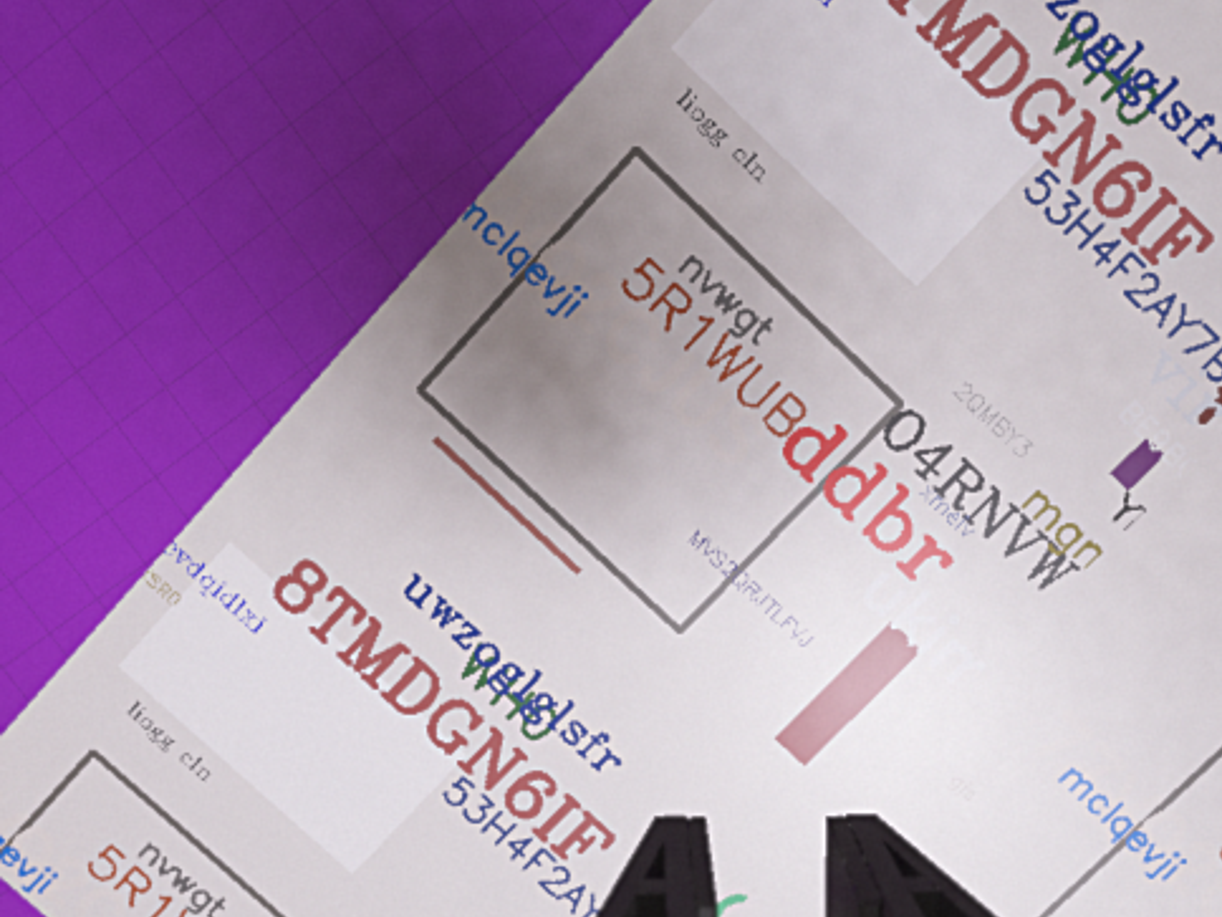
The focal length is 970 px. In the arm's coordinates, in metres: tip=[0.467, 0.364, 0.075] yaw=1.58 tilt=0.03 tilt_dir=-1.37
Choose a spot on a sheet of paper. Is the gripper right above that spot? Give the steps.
Sheet of paper: at (751, 511)
Going straight down, the gripper lands at: (728, 650)
Error right in the picture ~ 0.004 m
Error up in the picture ~ 0.028 m
Picture right, in the arm's axes = (cos(yaw), sin(yaw)) = (cos(1.58), sin(1.58)) = (-0.009, 1.000)
Picture up, in the arm's axes = (-sin(yaw), cos(yaw)) = (-1.000, -0.009)
Move = error right * picture right + error up * picture up = 0.004 * (-0.009, 1.000) + 0.028 * (-1.000, -0.009) = (-0.028, 0.004) m
Target = tip + move = (0.467, 0.364) + (-0.028, 0.004) = (0.439, 0.368) m
Length of the move = sqrt((-0.028)**2 + 0.004**2) = 0.028 m
Lined up (within 0.02 m)? 0.028 >= 0.02, so no
